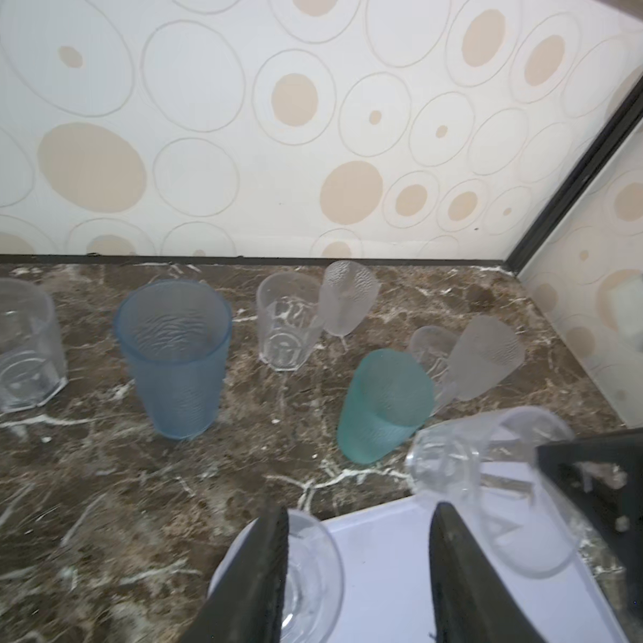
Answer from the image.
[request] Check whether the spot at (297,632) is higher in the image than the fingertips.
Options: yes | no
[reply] no
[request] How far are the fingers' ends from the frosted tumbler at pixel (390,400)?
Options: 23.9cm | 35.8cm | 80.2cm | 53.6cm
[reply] 23.9cm
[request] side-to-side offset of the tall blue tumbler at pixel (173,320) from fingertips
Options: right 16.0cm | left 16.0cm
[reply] left 16.0cm
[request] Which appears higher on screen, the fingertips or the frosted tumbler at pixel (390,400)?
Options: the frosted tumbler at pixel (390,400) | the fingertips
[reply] the frosted tumbler at pixel (390,400)
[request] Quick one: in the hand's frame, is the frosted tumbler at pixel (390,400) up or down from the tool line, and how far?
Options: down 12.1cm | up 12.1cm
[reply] down 12.1cm
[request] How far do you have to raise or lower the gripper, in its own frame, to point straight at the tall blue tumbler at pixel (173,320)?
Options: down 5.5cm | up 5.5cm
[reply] down 5.5cm
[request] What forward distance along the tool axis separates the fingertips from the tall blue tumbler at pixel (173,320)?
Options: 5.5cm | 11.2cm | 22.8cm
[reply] 22.8cm
